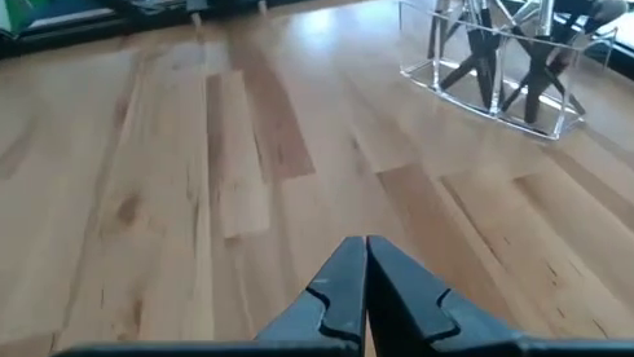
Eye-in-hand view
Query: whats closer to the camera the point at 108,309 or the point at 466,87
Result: The point at 108,309.
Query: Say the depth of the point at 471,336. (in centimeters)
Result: 5.8 centimeters.
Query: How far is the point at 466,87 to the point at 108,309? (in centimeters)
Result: 35.8 centimeters.
